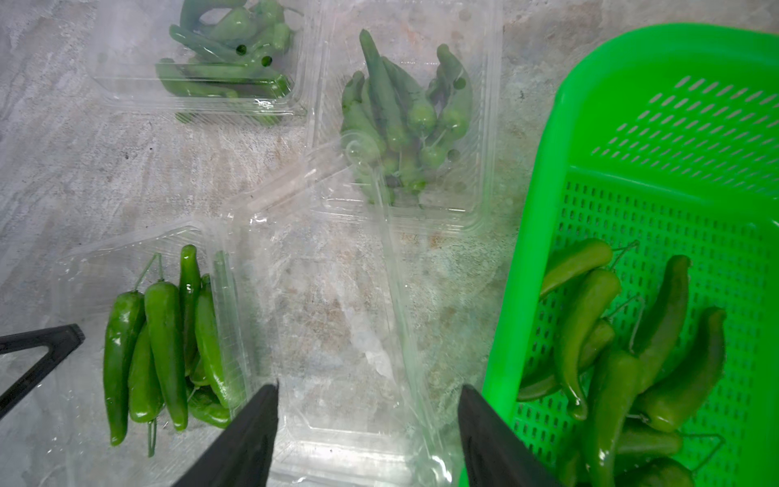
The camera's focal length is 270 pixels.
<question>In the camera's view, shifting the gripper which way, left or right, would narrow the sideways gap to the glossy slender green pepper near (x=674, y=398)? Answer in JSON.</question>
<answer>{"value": "right"}</answer>
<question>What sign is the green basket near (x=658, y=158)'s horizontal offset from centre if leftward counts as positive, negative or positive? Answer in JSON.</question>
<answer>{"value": "negative"}</answer>
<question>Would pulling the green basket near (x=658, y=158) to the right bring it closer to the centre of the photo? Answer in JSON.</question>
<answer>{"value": "no"}</answer>
